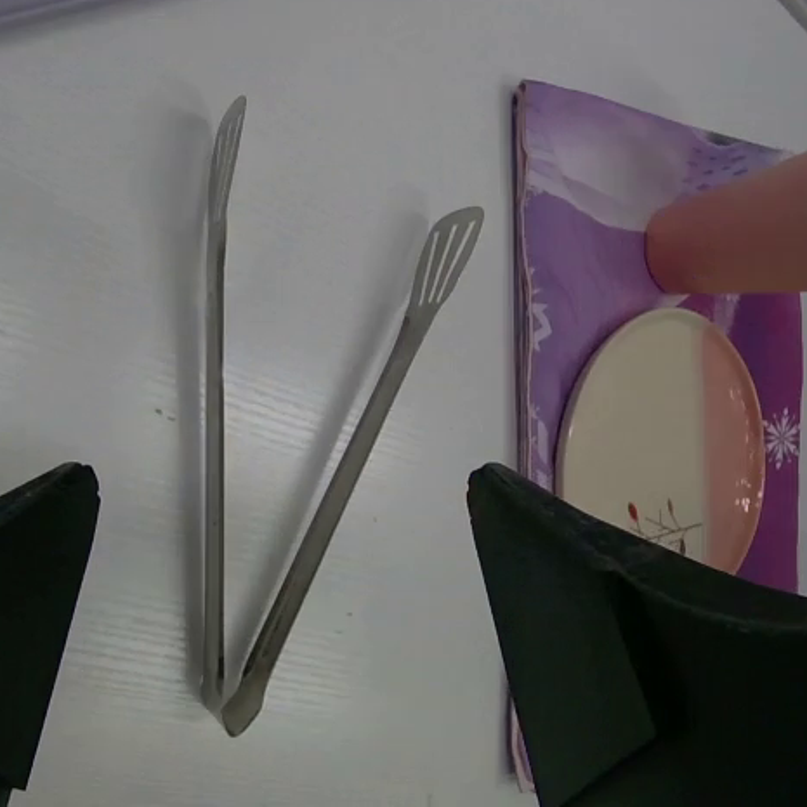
> Stitching this image onto the right end of a panorama, would the plate at [660, 441] sit nearer the stitch line than the far edge?
no
> Measuring sideways from the purple placemat at [603, 164], which edge of the frame, left or right, could a ruler reach in the shortest distance?
right
